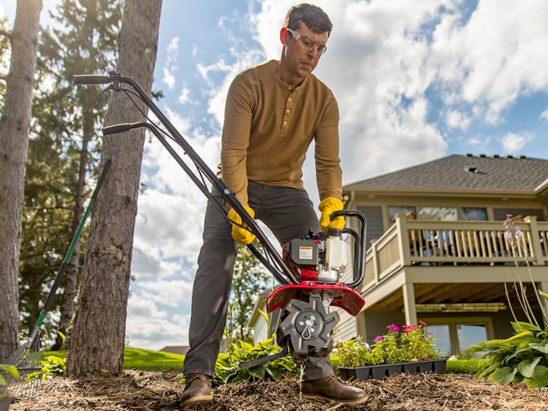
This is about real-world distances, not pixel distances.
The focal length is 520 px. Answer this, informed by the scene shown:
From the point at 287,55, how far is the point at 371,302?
10417 millimetres

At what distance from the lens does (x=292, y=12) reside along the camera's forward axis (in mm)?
2709

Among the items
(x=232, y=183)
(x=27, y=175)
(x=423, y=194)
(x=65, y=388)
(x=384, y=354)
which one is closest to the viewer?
(x=232, y=183)

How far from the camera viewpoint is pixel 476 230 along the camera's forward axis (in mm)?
10219

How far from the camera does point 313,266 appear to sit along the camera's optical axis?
2.44 meters

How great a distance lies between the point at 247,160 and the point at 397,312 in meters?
11.2

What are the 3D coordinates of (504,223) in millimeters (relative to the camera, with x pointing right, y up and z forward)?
(2530, -194, 5598)

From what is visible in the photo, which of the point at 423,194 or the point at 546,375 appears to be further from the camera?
the point at 423,194

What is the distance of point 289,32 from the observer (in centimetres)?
270

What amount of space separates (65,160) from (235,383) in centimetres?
1478

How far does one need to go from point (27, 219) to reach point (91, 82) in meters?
16.4

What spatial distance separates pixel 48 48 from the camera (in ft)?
50.8

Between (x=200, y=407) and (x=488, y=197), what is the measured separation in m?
12.8

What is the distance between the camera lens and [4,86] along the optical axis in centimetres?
1660

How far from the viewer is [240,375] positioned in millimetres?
3421

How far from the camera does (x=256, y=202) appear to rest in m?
2.98

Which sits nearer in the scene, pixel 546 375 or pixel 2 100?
pixel 546 375

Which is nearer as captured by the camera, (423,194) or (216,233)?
(216,233)

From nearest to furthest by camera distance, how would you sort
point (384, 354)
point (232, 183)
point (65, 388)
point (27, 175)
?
point (232, 183), point (65, 388), point (384, 354), point (27, 175)

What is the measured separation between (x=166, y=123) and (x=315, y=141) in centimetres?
90

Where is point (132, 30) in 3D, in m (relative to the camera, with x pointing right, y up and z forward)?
(-1.23, 1.53, 4.61)

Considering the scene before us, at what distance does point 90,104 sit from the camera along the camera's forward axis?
51.9 feet

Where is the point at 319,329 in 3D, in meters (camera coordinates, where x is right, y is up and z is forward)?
(0.20, -0.55, 2.29)
